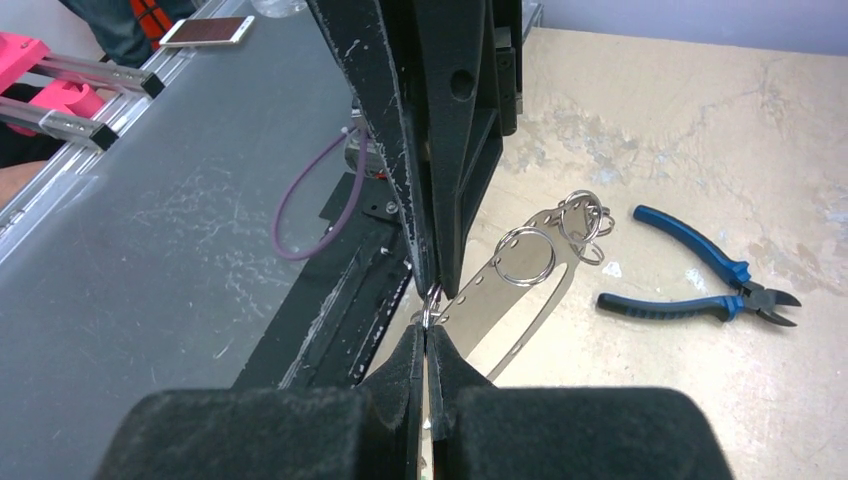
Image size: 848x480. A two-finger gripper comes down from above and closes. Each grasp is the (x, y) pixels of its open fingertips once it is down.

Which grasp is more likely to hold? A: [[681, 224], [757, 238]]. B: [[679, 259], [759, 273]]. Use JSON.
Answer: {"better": "B", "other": "finger_hits_object"}

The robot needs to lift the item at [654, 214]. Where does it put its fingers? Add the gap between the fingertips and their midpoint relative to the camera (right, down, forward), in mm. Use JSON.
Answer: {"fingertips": [[698, 280], [735, 251]], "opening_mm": 46, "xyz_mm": [252, 18, 381]}

